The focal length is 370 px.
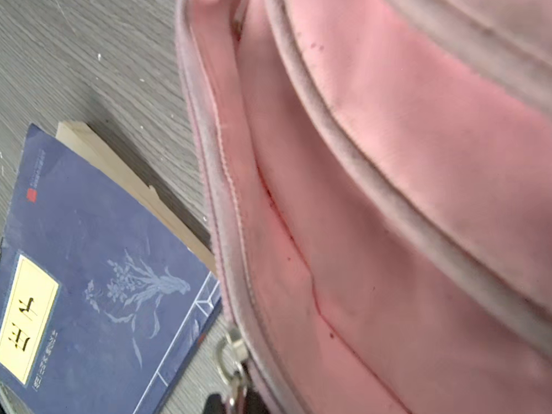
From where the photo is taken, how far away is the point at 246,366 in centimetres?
9.6

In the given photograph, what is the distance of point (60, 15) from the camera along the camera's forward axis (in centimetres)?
20.8

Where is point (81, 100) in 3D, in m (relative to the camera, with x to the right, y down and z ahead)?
(-0.116, -0.060, 0.208)

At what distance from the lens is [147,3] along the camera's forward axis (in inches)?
6.93

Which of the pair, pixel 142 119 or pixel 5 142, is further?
pixel 5 142

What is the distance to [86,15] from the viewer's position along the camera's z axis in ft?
0.65

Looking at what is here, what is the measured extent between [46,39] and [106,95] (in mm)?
68

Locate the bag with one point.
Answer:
[474,208]

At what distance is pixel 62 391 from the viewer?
8.94 inches

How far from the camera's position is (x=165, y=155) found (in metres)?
0.18

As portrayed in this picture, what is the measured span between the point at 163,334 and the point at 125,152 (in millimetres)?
93

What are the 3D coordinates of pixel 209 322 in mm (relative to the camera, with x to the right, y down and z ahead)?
(-32, 51, 173)

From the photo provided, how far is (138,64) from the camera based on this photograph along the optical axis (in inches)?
7.23

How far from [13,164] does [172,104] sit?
0.16 m

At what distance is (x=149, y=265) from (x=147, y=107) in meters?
0.08

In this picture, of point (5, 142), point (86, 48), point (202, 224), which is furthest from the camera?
point (5, 142)

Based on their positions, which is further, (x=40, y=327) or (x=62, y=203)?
(x=40, y=327)

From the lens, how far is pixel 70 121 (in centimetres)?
19.9
